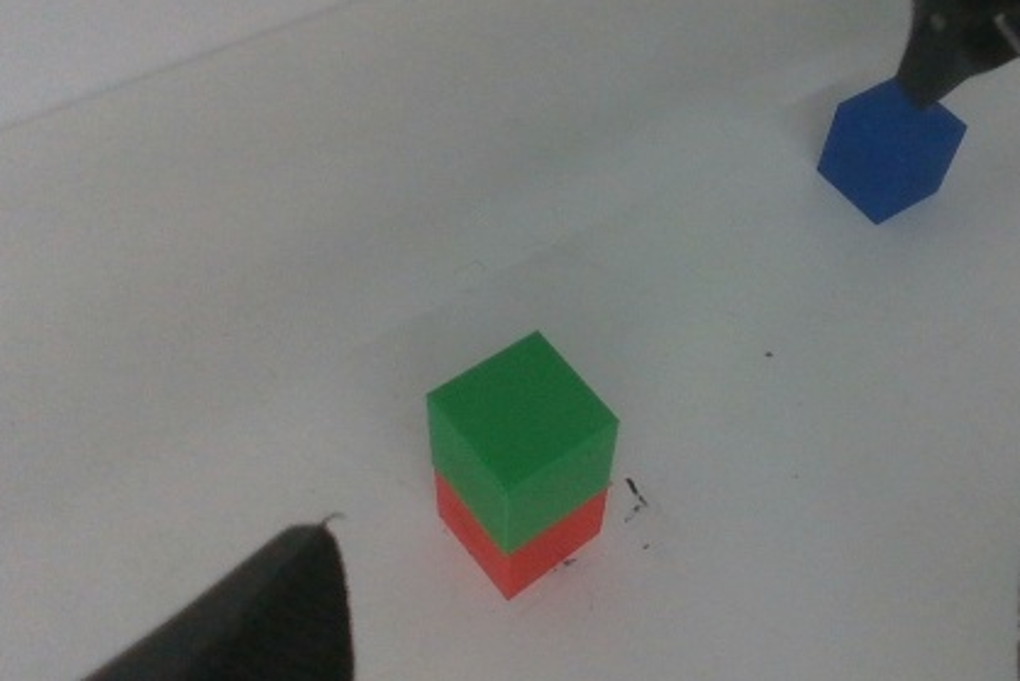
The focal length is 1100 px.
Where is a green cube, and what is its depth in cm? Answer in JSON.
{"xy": [525, 428], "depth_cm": 40.3}
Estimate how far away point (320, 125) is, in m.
0.64
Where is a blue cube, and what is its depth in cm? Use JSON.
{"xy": [894, 142], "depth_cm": 57.9}
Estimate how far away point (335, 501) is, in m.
0.49
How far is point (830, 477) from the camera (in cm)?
52.3
